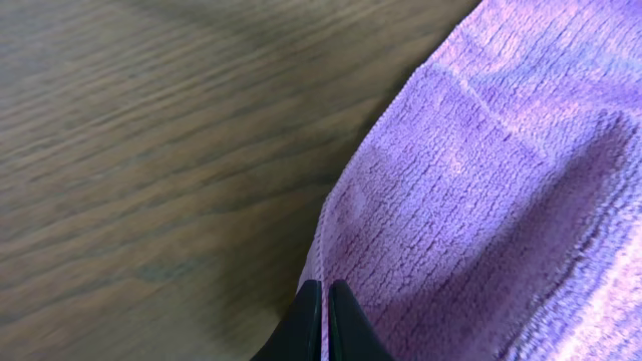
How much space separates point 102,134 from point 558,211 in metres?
0.223

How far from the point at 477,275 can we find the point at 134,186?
16.4 cm

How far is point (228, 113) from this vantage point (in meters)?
0.171

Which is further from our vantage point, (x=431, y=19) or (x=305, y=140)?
(x=431, y=19)

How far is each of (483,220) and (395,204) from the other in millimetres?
41

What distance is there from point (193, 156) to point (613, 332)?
203mm

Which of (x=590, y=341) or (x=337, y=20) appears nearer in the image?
(x=590, y=341)

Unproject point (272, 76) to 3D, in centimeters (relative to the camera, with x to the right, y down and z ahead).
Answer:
(-2.8, -5.7, 17.9)

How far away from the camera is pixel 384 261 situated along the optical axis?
0.468 ft

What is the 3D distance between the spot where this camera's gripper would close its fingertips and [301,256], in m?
0.059

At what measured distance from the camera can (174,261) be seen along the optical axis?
150mm

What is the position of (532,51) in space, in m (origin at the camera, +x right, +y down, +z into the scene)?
(0.113, -0.070, 0.175)

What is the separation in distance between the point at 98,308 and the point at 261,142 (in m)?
0.105

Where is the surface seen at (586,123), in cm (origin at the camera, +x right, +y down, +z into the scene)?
(13.4, -2.9, 16.4)

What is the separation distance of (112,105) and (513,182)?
20.5 cm

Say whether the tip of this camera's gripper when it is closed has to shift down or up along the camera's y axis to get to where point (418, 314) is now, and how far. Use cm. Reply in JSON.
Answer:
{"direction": "down", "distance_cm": 2.2}

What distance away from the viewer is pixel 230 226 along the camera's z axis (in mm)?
156

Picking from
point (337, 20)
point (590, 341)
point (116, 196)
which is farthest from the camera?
point (337, 20)

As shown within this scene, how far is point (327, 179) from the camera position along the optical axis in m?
0.165

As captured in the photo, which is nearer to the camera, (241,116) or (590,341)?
(590,341)

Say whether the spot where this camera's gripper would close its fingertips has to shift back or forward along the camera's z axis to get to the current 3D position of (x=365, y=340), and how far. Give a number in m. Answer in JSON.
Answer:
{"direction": "back", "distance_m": 0.034}

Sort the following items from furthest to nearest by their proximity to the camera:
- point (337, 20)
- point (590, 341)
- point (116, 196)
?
point (337, 20) → point (116, 196) → point (590, 341)

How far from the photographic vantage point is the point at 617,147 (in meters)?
0.156

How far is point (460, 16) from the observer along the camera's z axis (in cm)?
19.7

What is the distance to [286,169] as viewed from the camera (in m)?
0.165

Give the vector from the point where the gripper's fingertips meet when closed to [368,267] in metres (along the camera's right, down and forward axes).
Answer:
(0.021, 0.004, 0.047)

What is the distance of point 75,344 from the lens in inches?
5.45
